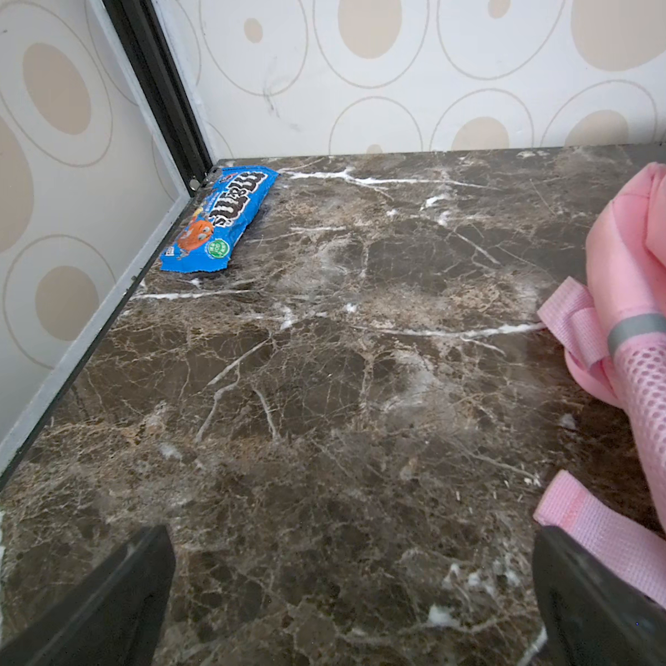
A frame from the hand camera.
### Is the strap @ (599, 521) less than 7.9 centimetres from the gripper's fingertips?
no

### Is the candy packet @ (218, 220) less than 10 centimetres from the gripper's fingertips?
no

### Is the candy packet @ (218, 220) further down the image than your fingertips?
no

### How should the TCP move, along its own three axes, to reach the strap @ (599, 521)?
right: 10.4 centimetres, then down: 4.8 centimetres, then forward: 4.2 centimetres

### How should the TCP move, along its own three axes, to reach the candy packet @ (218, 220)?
left: 10.5 centimetres, then up: 2.8 centimetres, then forward: 24.4 centimetres

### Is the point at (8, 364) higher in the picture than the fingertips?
yes

